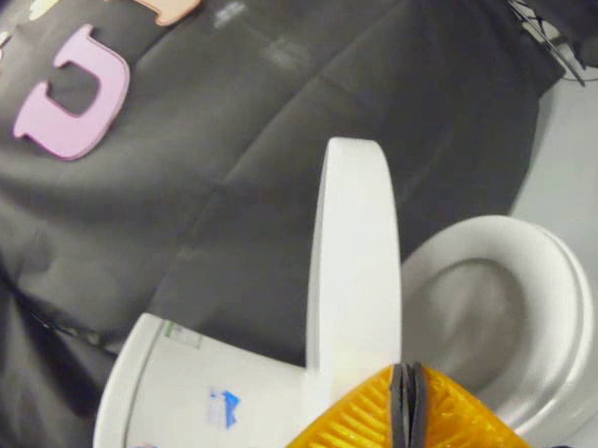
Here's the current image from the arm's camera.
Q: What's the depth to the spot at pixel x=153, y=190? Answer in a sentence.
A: Relative to the camera, the spot at pixel x=153, y=190 sits at a depth of 664 millimetres.
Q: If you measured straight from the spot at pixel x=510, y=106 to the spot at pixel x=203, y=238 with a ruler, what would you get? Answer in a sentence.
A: In the real scene, the spot at pixel x=510, y=106 and the spot at pixel x=203, y=238 are separated by 873 millimetres, point to point.
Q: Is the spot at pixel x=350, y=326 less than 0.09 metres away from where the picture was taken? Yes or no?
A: No.
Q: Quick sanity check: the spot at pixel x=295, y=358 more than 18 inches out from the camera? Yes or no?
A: Yes.
